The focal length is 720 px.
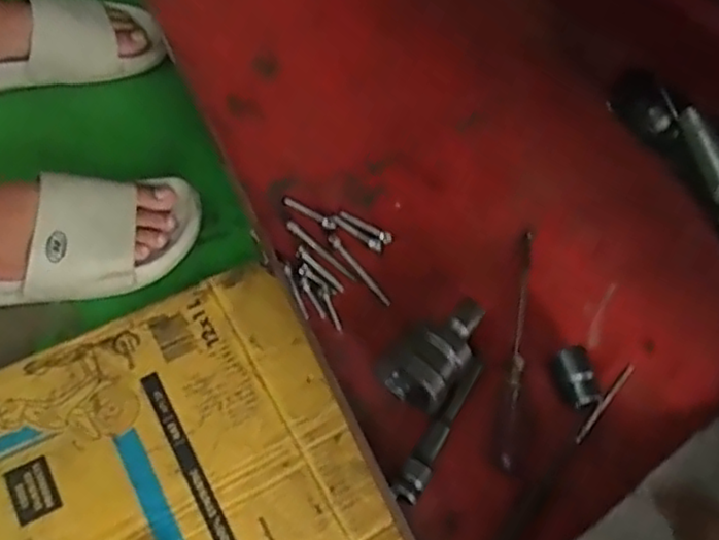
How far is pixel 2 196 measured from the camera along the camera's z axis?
605 mm

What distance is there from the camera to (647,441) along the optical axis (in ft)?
1.643

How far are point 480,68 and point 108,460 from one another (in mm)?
468

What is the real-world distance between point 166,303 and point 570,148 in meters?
0.392

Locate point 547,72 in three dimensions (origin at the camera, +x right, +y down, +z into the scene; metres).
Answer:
(0.169, -0.177, 0.645)

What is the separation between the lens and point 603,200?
1.979ft

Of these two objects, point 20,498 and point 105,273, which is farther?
point 105,273

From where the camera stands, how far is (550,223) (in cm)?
59.5

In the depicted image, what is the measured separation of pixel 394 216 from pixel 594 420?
0.714ft

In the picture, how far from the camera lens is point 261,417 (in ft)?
2.041

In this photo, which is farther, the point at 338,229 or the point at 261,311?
the point at 261,311

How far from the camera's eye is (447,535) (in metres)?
0.456

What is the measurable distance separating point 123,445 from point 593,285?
0.405 metres

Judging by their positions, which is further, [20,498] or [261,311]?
[261,311]

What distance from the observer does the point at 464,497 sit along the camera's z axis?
47.7 centimetres

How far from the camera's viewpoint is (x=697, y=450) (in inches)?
18.85

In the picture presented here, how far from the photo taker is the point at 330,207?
58.2 centimetres

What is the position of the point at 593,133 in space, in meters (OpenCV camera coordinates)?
(0.203, -0.119, 0.625)

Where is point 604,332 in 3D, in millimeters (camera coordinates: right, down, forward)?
(185, 47, 544)

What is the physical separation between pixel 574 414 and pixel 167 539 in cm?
32.6

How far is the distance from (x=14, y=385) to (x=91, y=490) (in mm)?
117
